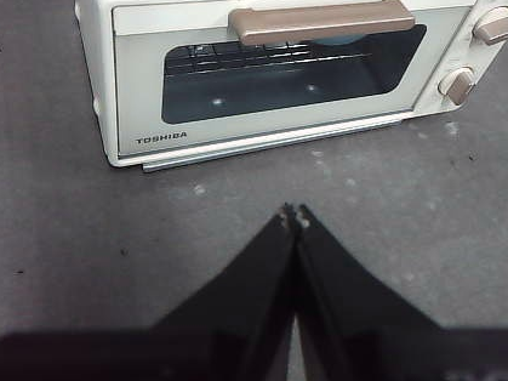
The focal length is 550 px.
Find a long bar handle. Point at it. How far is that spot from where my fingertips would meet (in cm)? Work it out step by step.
Where the fingertips would meet: pixel (298, 244), depth: about 12.3 cm
Long bar handle: pixel (323, 21), depth: about 38.1 cm
Ahead = object depth - fingertip depth = 38.1 - 12.3 = 25.8 cm
Right of the fingertips: about 1.9 cm
Down from the fingertips: about -9.3 cm
Distance = sqrt(ahead^2 + right^2 + down^2) = sqrt(25.8^2 + 1.9^2 + (-9.3)^2) = 27.5 cm
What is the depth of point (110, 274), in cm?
43.1
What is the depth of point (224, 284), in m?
0.09
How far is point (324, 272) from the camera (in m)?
0.10
